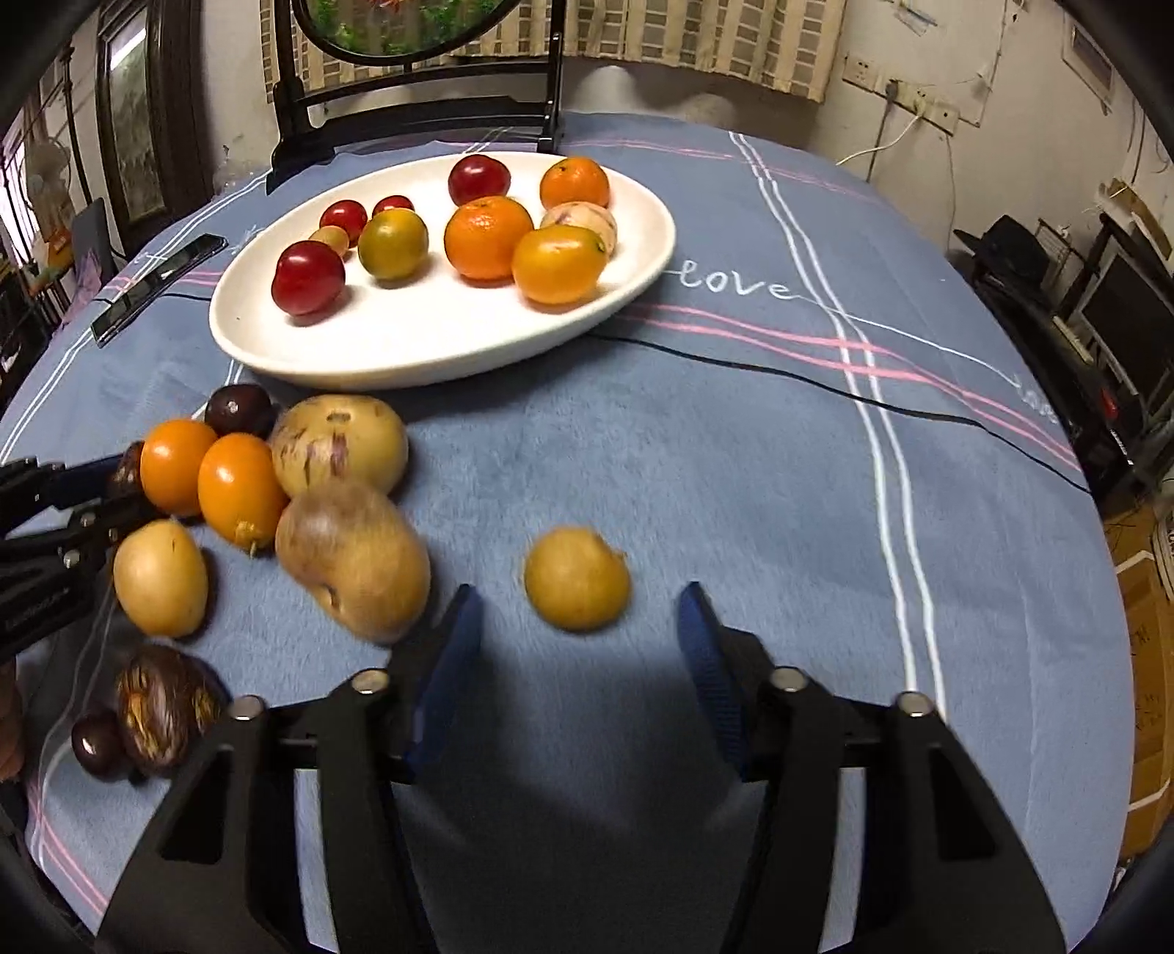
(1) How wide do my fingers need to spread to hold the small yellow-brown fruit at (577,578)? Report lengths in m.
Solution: 0.030 m
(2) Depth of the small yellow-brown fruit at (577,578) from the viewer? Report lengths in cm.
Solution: 10.8 cm
